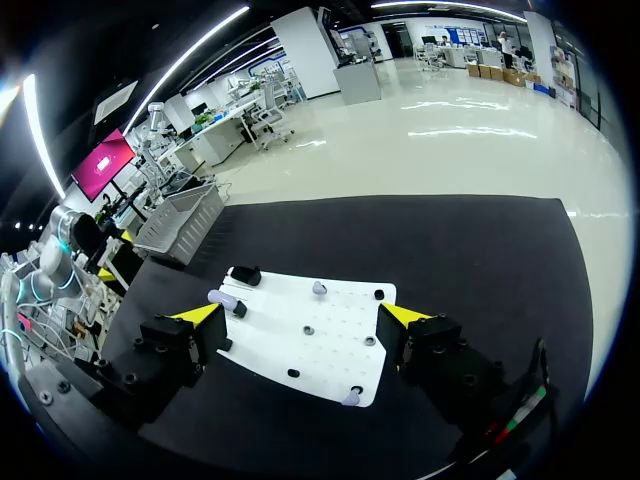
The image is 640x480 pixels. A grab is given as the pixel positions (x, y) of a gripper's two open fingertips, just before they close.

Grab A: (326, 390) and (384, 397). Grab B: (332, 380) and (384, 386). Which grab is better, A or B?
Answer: A

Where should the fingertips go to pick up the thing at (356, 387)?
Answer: [[352, 408], [354, 383]]

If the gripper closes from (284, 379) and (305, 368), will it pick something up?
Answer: No

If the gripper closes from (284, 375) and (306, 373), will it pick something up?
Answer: No

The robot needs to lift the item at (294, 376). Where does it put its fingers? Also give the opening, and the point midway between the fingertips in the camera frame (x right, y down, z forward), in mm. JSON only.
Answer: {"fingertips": [[294, 385], [295, 362]], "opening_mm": 32, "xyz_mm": [-16, 172, 218]}

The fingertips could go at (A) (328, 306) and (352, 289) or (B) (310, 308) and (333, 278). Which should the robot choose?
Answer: B

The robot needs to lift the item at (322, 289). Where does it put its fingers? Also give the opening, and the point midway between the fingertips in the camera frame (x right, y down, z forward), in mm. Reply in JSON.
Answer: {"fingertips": [[311, 302], [334, 285]], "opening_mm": 37, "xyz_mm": [20, 81, 276]}

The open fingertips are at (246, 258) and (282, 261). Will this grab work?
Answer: No

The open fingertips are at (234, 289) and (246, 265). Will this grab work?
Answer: Yes

